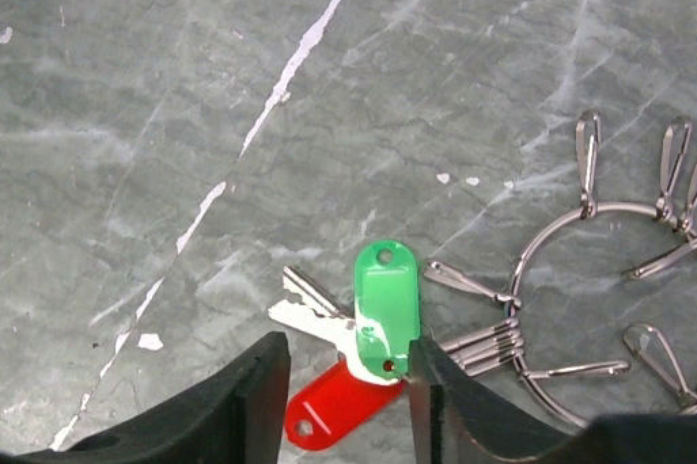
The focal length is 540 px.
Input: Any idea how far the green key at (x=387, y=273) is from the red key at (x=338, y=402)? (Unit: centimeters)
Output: about 5 centimeters
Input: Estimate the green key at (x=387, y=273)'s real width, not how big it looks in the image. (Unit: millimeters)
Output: about 22 millimeters
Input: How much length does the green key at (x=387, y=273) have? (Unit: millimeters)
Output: about 48 millimeters
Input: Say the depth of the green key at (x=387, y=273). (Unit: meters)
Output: about 0.19 meters
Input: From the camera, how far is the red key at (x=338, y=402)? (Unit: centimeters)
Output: about 19 centimeters
